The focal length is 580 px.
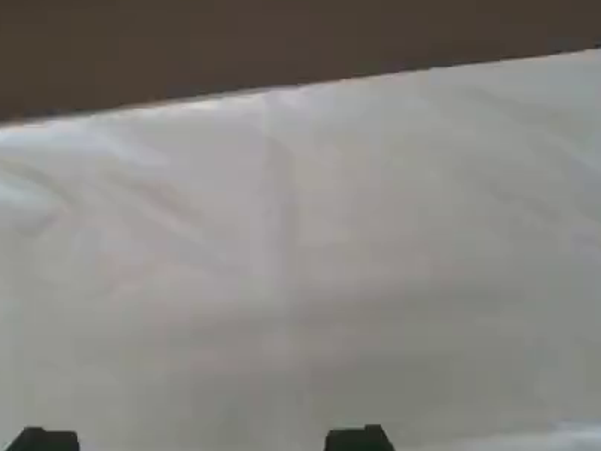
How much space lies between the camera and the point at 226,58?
22.03 inches

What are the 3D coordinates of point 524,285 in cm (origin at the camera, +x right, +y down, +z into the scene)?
(21.5, 5.9, 57.9)

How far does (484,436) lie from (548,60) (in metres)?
0.370

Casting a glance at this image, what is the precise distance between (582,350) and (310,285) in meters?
0.275

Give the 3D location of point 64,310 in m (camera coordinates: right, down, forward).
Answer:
(-0.232, 0.083, 0.543)

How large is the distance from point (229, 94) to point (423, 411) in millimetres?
363

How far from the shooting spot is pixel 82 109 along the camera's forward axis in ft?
1.805

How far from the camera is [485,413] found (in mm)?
576

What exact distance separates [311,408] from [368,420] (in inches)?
2.25

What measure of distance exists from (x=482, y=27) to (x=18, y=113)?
45.7cm

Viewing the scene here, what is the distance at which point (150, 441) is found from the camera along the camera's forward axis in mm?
549

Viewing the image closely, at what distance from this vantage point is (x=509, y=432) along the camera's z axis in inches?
22.75

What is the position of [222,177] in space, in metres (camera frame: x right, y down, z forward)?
(-0.076, -0.046, 0.555)

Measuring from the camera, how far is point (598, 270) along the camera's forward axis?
0.585 metres

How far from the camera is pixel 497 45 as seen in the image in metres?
0.579

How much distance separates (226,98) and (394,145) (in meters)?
0.167

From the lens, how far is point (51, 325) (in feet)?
1.777

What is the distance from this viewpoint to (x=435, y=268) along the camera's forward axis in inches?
22.49
